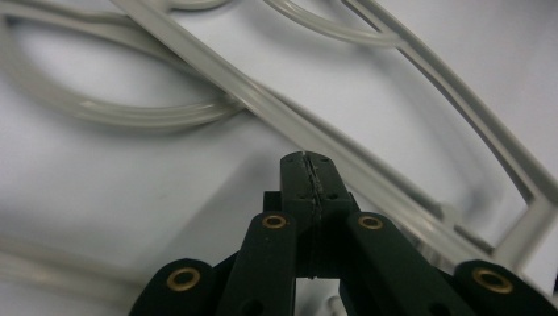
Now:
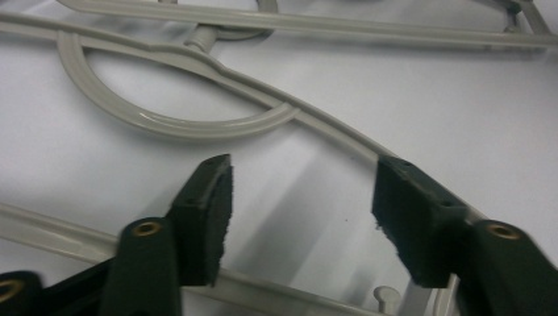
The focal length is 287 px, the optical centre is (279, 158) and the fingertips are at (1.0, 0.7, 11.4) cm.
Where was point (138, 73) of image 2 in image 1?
[75, 47]
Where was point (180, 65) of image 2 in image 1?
[122, 39]
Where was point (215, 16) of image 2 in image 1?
out of view
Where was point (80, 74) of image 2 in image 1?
[10, 57]
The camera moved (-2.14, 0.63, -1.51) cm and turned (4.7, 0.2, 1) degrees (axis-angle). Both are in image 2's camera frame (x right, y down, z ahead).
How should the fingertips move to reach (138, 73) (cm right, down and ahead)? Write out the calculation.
Same point in image 1: (75, 47)
Lens distortion: small
Without the rotation = (75, 47) rotated by (-4.7, -0.2, -1) degrees = (77, 77)
Parallax in x = 77 − 138 = -61 px
Pixels from centre = 77 − 279 = -202 px
Depth = (focal length × move right − pixels from centre × move ahead) / parallax = (287 × (-2.14) − (-202) × (-1.51)) / (-61) = (-614.18 − 305.02) / (-61) = -919.2 / (-61) = 15.1 cm
Right of the camera = (x − centre x) × depth / focal length = (138 − 279) × 15.1 / 287 = -7.4 cm
Down from the camera = (y − centre y) × depth / focal length = (73 − 158) × 15.1 / 287 = -4.5 cm
From the fingertips = (right, down, depth) − fingertips = (-7.4, -4.5, 15.1) − (1.0, 0.7, 11.4) = (-8.4, -5.2, 3.7) cm
If I closed now, would that point be between the fingertips? no
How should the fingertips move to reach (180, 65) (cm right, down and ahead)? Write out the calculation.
Same point in image 1: (122, 39)
Lens distortion: small
Without the rotation = (122, 39) rotated by (-4.7, -0.2, -1) degrees = (124, 68)
Parallax in x = 124 − 180 = -56 px
Pixels from centre = 124 − 279 = -155 px
Depth = (focal length × move right − pixels from centre × move ahead) / parallax = (287 × (-2.14) − (-155) × (-1.51)) / (-56) = (-614.18 − 234.05) / (-56) = -848.23 / (-56) = 15.1 cm
Right of the camera = (x − centre x) × depth / focal length = (180 − 279) × 15.1 / 287 = -5.2 cm
Down from the camera = (y − centre y) × depth / focal length = (65 − 158) × 15.1 / 287 = -4.9 cm
From the fingertips = (right, down, depth) − fingertips = (-5.2, -4.9, 15.1) − (1.0, 0.7, 11.4) = (-6.2, -5.6, 3.7) cm
If I closed now, would that point be between the fingertips? no
